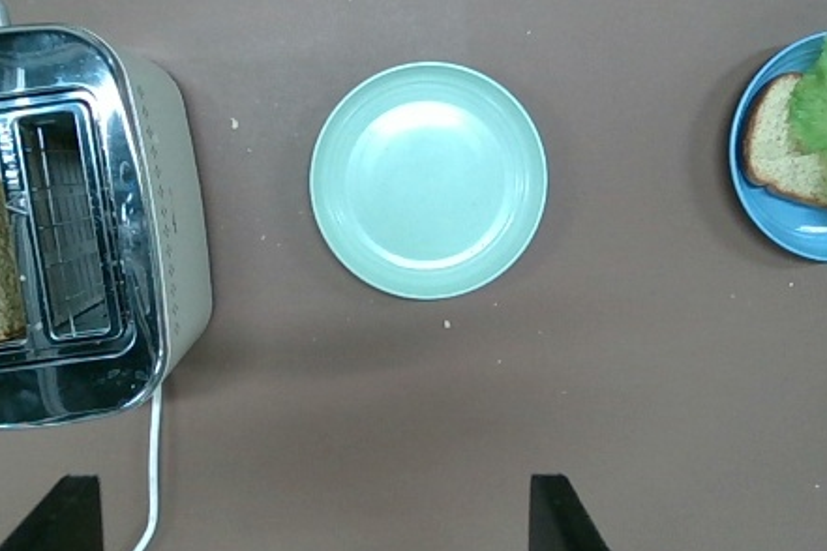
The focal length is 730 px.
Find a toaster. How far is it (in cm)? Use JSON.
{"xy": [77, 122], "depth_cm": 43.6}
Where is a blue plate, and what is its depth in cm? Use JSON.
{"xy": [818, 235], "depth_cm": 63.2}
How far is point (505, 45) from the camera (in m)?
0.622
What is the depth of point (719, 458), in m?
0.659
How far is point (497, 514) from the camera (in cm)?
65.7
